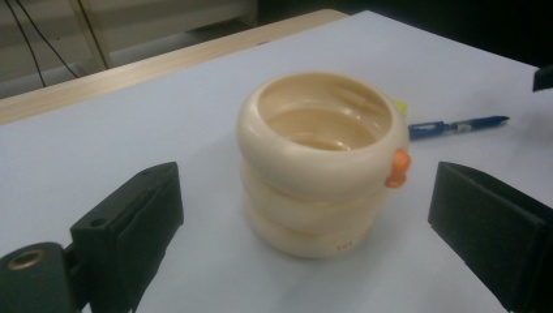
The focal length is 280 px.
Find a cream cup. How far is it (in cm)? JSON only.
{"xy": [322, 162], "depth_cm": 13.6}
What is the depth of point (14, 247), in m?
0.199
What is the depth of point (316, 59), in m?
0.419
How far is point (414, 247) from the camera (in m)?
0.212
